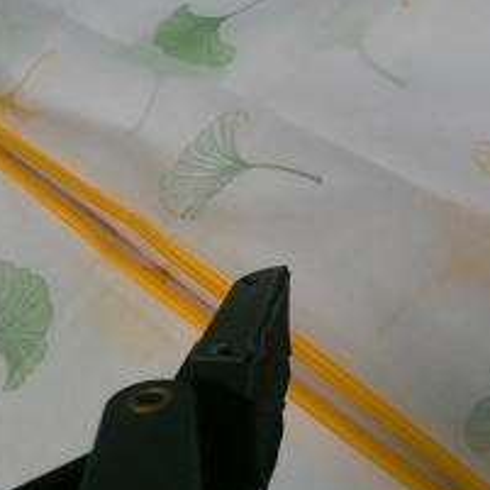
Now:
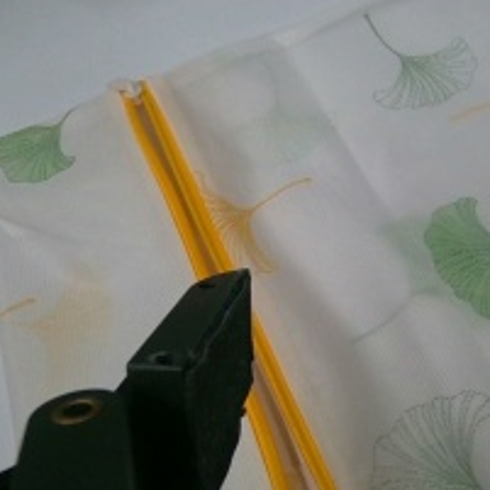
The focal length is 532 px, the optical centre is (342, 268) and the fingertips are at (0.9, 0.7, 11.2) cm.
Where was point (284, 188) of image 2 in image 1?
[33, 67]
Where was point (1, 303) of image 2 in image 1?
out of view
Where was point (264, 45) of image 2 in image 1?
out of view
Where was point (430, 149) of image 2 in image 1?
out of view
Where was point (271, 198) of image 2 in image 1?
[26, 78]
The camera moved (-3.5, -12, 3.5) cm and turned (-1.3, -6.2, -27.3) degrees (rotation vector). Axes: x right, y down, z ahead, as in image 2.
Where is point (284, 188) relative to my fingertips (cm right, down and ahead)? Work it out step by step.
In image 1: (33, 67)
Lens distortion: small
Without the rotation = (33, 67) rotated by (1.3, 6.2, 27.3) degrees = (223, -40)
Parallax in y = -40 − 188 = -228 px
Pixels from centre = -40 − 268 = -308 px
Depth = (focal length × move down − pixels from centre × move ahead) / parallax = (532 × (-12) − (-308) × 3.5) / (-228) = (-6384 − (-1078)) / (-228) = -5306 / (-228) = 23.3 cm
Right of the camera = (x − centre x) × depth / focal length = (284 − 342) × 23.3 / 532 = -2.5 cm
Down from the camera = (y − centre y) × depth / focal length = (188 − 268) × 23.3 / 532 = -3.5 cm
From the fingertips = (right, down, depth) − fingertips = (-2.5, -3.5, 23.3) − (0.9, 0.7, 11.2) = (-3.4, -4.2, 12.1) cm
Would the fingertips close on that exact spot? no
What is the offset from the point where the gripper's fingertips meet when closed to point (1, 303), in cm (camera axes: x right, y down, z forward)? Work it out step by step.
In image 1: out of view, so can't triangulate
Depth by eye ≈ 21.5 cm
Right of the camera = (x − centre x) × depth / focal length = (1 − 342) × 21.5 / 532 = -13.8 cm
Down from the camera = (y − centre y) × depth / focal length = (303 − 268) × 21.5 / 532 = 1.4 cm
From the fingertips = (right, down, depth) − fingertips = (-13.8, 1.4, 21.5) − (0.9, 0.7, 11.2) = (-14.7, 0.7, 10.3) cm
Would the fingertips close on that exact spot? no
